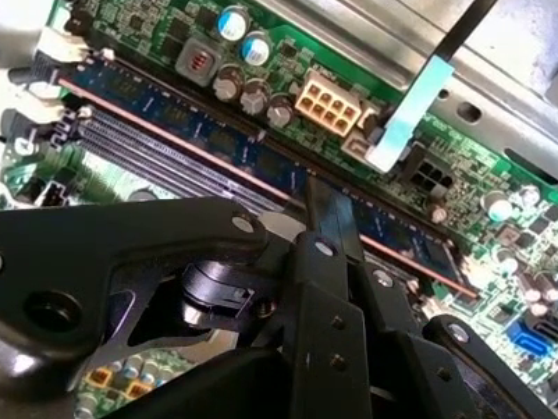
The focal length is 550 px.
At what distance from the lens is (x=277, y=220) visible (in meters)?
0.14

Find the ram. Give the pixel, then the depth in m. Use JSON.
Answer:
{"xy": [171, 121], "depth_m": 0.156}

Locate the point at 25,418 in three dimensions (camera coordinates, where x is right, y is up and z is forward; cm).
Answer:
(-3.0, -2.5, 6.4)

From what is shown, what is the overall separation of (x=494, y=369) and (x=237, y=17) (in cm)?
11.6

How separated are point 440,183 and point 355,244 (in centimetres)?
5.4

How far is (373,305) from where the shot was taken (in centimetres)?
11.4

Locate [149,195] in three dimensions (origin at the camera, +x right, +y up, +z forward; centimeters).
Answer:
(-4.6, 0.5, 19.8)

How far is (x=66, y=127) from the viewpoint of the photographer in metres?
0.17

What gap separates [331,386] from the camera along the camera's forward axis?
7.5 cm

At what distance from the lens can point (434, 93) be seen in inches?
6.33

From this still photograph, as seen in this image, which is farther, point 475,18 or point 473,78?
point 473,78

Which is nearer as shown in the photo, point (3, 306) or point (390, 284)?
point (3, 306)

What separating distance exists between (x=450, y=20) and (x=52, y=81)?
12.5 centimetres

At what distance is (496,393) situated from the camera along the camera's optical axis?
102 mm

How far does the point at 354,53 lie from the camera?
0.589 ft

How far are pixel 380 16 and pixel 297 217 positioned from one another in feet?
0.26

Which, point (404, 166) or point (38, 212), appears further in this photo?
point (404, 166)

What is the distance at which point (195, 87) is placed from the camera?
0.17 metres
